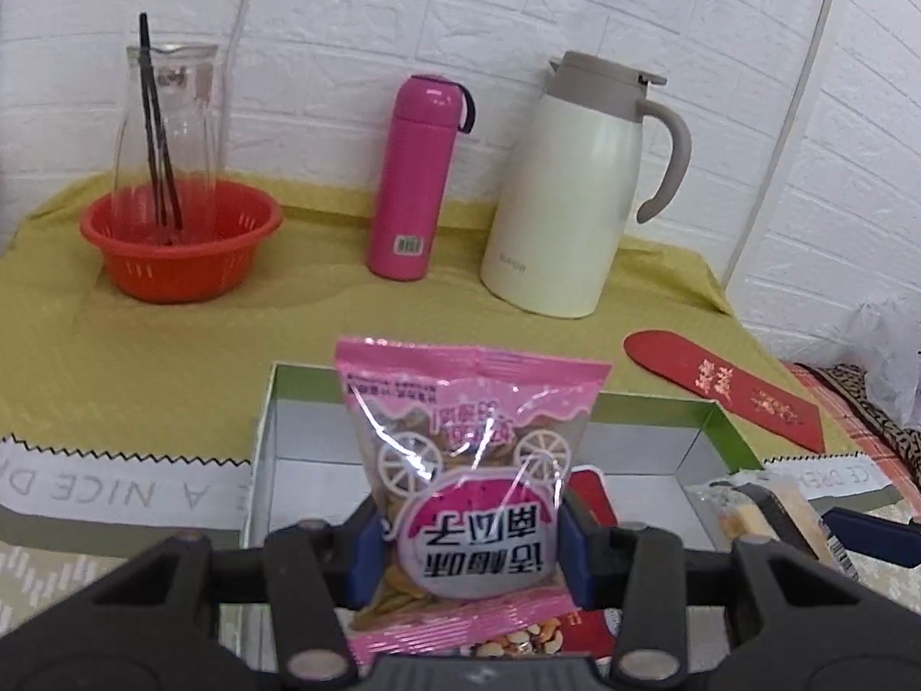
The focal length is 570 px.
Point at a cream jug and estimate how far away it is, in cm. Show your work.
Position in the image: (571, 172)
Endpoints: (510, 157), (652, 218)
Size in the image = √((652 - 510)² + (218 - 157)²) = 155 px
Real size ≈ 15.0 cm
Distance from the camera = focal length × real size / size in the image = 570 × 15.0 / 155 = 55.2 cm
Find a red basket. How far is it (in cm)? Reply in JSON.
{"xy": [158, 274], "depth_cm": 38.7}
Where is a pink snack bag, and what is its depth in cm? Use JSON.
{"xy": [470, 435], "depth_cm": 13.7}
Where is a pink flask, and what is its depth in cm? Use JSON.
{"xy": [428, 107], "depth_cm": 47.1}
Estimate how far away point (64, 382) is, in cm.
30.6
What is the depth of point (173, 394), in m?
0.333
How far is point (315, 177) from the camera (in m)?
0.552
